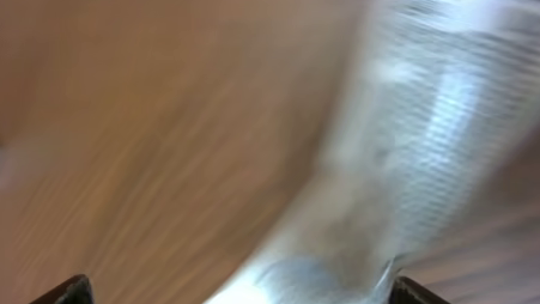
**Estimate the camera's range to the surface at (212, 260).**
~217 mm

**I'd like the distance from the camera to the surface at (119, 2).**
~194 mm

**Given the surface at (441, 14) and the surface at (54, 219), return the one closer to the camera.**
the surface at (441, 14)

